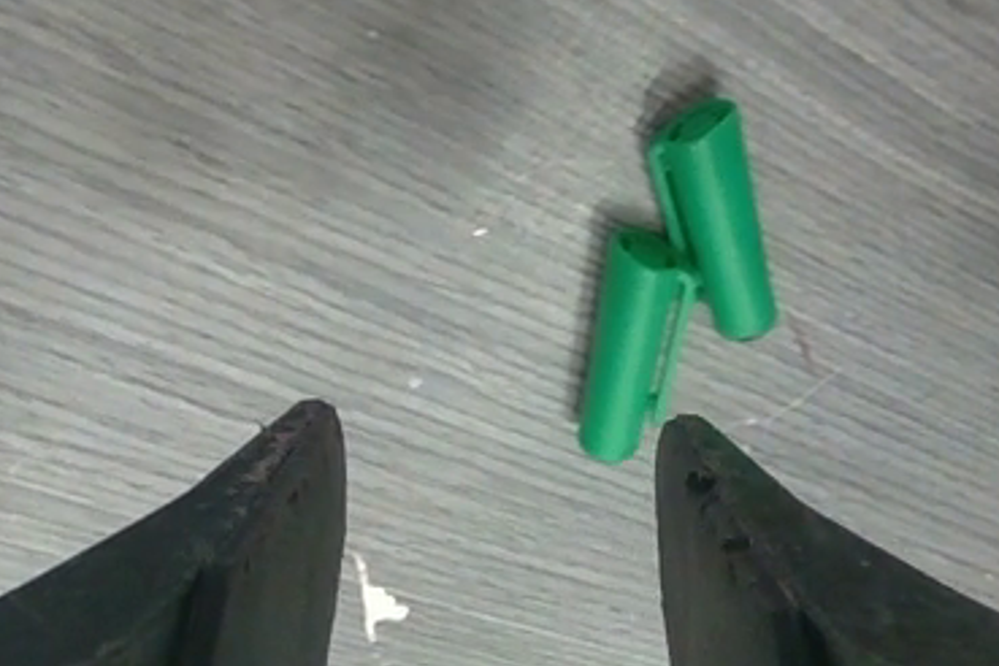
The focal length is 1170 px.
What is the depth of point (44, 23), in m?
0.16
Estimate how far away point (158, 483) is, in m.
0.20
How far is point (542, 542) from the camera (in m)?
0.23
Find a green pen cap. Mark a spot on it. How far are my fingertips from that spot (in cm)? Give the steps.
Where the fingertips would meet: at (494, 435), depth ≈ 14.9 cm
Green pen cap: at (702, 177), depth ≈ 17.6 cm
Ahead = object depth - fingertip depth = 17.6 - 14.9 = 2.7 cm
Right of the fingertips ≈ 3.1 cm
Down from the fingertips ≈ -3.5 cm
Straight-line distance = sqrt(ahead^2 + right^2 + down^2) = sqrt(2.7^2 + 3.1^2 + (-3.5)^2) = 5.4 cm
